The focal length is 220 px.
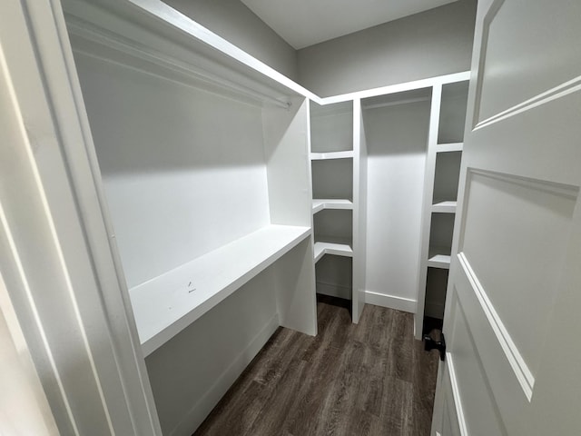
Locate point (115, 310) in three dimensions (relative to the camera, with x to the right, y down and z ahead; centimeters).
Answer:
(-30, 16, 38)

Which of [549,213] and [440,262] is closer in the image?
[549,213]

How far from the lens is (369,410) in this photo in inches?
50.9

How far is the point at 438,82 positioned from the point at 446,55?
37 cm

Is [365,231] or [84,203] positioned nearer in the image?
[84,203]

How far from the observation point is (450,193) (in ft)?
5.67

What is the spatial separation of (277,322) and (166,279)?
1.27m

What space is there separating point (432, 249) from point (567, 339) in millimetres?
1770

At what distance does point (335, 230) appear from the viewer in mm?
2199

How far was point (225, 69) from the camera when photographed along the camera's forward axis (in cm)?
94

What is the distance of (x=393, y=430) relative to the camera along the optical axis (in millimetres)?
1190

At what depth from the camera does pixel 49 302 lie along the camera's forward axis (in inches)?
11.8

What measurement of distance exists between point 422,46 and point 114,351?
2241 millimetres

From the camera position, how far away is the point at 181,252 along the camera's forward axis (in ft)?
3.51

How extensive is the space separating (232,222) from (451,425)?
125cm

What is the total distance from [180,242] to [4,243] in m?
0.82

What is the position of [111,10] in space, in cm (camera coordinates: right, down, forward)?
(-47, -54, 58)

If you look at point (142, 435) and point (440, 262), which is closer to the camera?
point (142, 435)

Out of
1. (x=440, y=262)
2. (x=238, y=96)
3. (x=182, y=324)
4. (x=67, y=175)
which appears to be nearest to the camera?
(x=67, y=175)

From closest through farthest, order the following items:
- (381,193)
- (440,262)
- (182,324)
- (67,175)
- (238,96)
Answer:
1. (67,175)
2. (182,324)
3. (238,96)
4. (440,262)
5. (381,193)

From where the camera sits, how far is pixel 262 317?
5.86 ft

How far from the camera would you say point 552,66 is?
0.31 m

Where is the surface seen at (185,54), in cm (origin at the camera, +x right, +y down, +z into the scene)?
(-38, -59, 80)
